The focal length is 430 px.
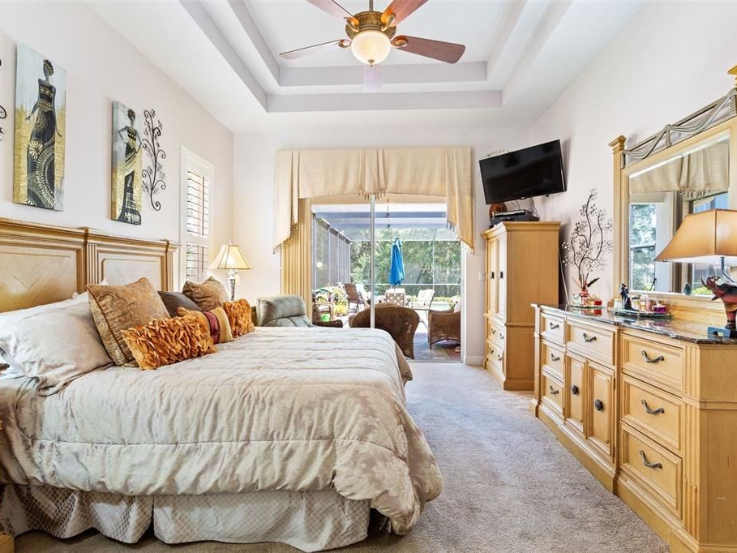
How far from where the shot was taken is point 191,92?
4192 millimetres

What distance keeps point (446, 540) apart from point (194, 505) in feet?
3.51

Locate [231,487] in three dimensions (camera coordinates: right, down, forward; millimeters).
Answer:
(-538, 829, 1684)

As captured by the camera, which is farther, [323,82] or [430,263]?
[430,263]

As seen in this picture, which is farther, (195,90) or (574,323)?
(195,90)

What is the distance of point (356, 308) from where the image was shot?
5684 mm

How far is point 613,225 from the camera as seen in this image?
3.19m

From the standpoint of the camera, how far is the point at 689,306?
231 centimetres

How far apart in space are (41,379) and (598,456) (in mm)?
2759

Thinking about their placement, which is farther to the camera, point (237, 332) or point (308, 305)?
point (308, 305)

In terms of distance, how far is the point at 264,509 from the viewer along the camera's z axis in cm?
176

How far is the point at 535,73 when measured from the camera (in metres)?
3.80

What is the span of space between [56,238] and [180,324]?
0.96m

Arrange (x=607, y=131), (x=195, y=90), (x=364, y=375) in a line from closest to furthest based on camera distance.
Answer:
(x=364, y=375) < (x=607, y=131) < (x=195, y=90)

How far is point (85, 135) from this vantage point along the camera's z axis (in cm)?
286

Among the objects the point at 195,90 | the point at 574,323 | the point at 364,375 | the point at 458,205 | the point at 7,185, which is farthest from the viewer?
the point at 458,205

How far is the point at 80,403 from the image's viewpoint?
1.74 metres

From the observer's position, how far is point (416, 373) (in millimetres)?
4831

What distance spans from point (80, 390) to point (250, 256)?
374 cm

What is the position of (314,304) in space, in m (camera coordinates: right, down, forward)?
(-0.69, 0.36, 5.54)

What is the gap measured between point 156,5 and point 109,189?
128 centimetres

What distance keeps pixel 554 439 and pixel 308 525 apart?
193 cm

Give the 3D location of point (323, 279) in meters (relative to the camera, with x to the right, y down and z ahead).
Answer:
(-0.59, 0.04, 5.60)
